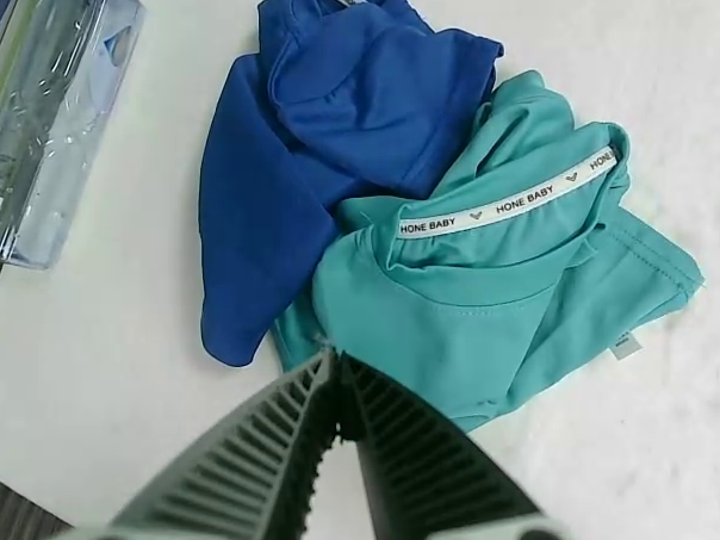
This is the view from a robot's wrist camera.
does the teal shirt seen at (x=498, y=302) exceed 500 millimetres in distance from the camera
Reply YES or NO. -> NO
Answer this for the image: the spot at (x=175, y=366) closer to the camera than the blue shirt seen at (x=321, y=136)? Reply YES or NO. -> NO
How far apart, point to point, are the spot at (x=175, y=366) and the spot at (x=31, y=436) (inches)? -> 5.0 inches
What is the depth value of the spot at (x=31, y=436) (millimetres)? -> 389 millimetres
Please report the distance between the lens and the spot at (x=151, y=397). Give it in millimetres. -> 365 millimetres
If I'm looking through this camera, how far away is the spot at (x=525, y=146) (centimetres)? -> 26.4 centimetres
